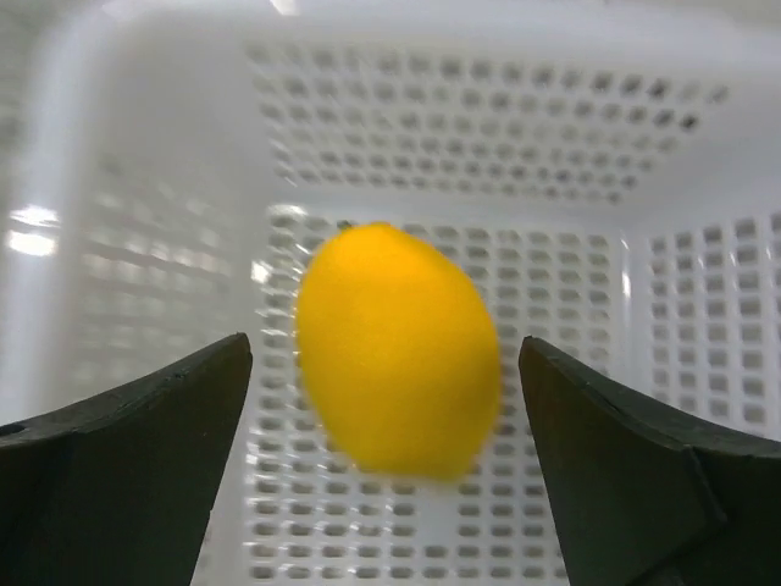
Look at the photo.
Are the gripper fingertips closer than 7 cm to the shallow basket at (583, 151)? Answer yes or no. No
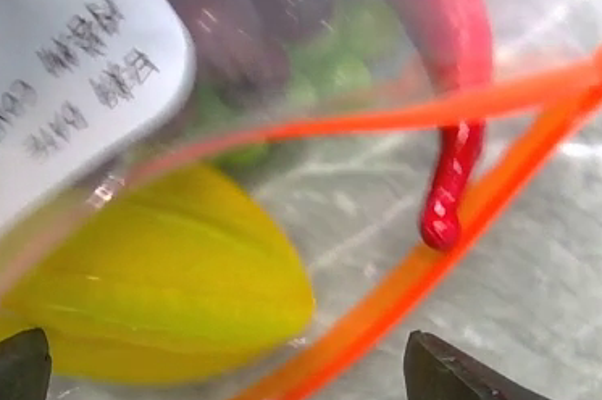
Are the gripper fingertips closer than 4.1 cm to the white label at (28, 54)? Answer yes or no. No
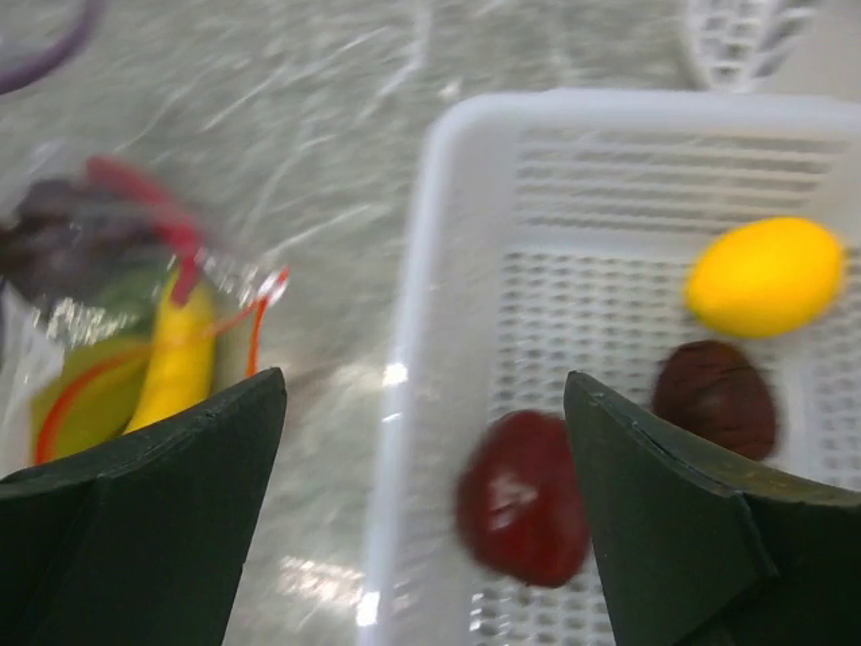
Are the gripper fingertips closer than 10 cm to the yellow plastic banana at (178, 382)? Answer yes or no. No
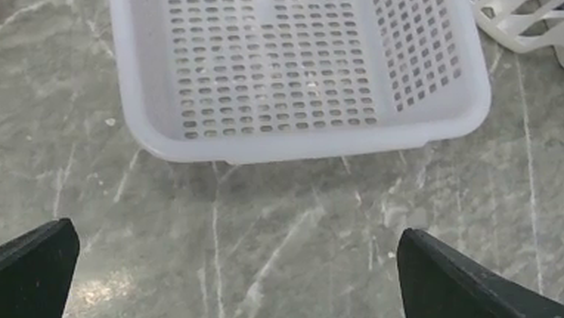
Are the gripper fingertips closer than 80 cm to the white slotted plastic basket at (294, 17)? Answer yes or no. Yes
